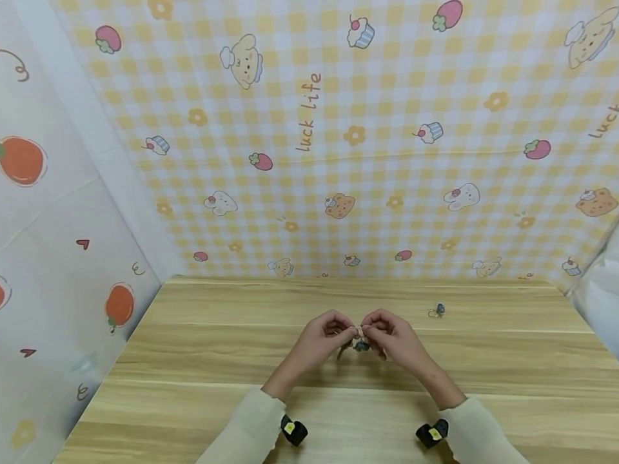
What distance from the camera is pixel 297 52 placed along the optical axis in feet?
1.504

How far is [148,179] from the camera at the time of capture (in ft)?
2.031

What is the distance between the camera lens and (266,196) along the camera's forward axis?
2.091 ft

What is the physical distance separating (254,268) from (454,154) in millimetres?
542

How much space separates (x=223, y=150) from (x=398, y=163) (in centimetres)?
33.8

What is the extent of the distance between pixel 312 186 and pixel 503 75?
0.372m

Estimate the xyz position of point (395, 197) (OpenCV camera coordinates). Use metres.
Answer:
(0.182, -0.080, 0.636)

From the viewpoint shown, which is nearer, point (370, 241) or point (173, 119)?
point (173, 119)

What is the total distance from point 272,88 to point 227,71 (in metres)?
0.075

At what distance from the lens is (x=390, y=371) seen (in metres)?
0.582

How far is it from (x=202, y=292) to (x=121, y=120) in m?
0.462

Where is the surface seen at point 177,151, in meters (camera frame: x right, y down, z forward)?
(-0.255, -0.173, 0.578)

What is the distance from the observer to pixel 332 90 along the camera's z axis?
49.7 centimetres

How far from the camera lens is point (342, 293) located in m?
0.750

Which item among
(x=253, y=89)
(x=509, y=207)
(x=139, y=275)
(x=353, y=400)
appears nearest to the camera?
(x=253, y=89)

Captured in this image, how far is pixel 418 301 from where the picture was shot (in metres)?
0.718

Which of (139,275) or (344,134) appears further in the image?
(139,275)

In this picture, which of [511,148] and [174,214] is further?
[174,214]

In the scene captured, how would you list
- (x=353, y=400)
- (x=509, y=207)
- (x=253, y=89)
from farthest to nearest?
(x=509, y=207), (x=353, y=400), (x=253, y=89)

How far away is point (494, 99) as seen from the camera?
49.9cm

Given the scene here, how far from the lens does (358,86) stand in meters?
0.495

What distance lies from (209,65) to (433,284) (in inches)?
27.89

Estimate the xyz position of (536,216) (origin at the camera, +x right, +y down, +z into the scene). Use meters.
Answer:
(0.478, -0.036, 0.637)
